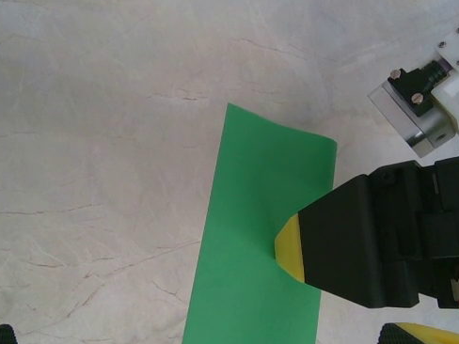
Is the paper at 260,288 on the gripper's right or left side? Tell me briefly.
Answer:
I'd say right.
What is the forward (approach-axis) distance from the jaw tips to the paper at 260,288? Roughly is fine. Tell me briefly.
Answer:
About 12 centimeters.
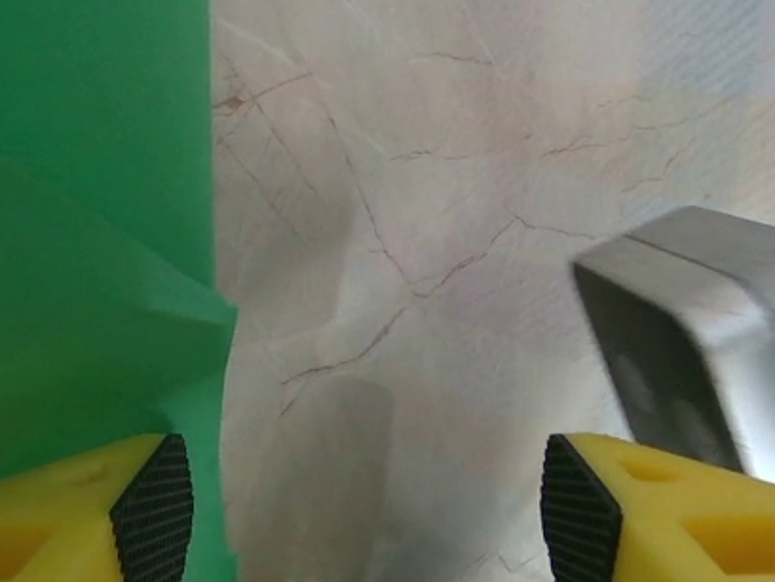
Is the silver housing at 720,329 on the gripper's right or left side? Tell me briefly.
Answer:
I'd say right.
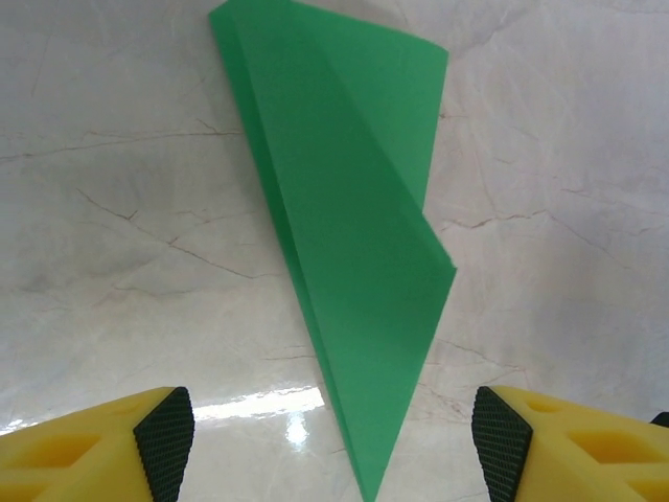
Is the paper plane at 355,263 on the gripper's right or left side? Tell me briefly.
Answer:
I'd say right.
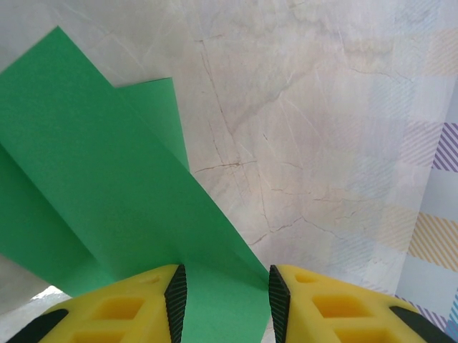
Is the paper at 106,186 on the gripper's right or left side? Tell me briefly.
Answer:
I'd say left.
